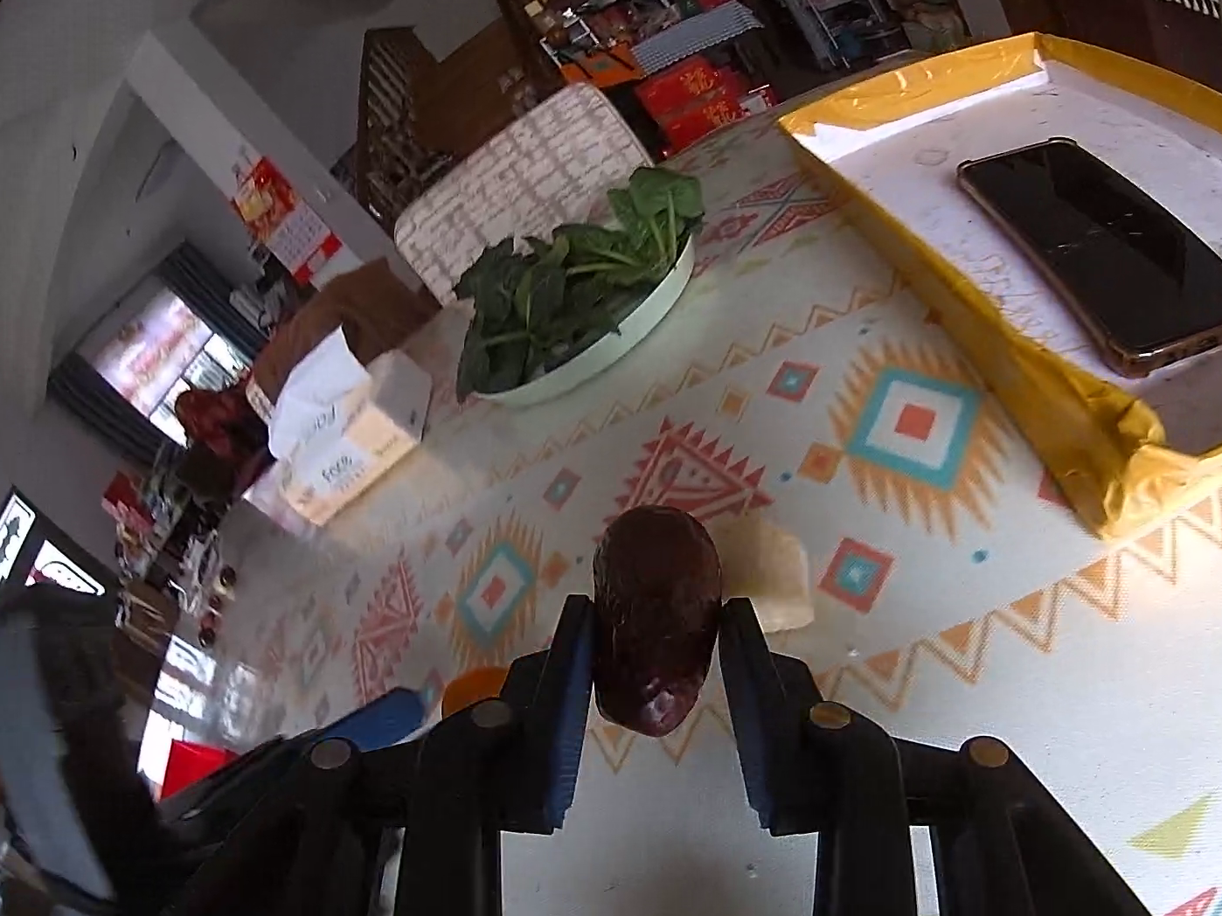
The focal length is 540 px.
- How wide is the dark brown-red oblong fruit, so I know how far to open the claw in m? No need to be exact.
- My estimate is 0.03 metres.
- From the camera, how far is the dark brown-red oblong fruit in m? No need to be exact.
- Looks like 0.11 metres.
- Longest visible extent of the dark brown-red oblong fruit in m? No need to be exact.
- Looks like 0.05 metres.
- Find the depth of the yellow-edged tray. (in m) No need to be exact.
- 0.09 metres from the camera.
